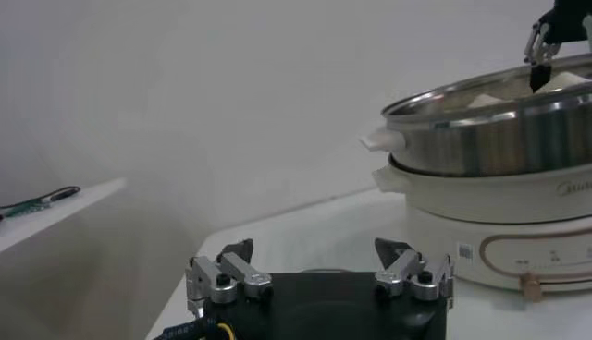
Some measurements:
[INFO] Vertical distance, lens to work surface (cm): 27.8
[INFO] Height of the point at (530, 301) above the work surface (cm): 0.0
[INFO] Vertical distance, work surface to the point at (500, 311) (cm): 0.0
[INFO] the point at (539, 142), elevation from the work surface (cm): 18.0
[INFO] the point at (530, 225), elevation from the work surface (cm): 9.2
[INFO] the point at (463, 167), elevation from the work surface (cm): 15.9
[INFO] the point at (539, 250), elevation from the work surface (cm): 6.4
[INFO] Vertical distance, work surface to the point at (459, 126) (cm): 20.4
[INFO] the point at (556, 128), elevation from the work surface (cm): 19.0
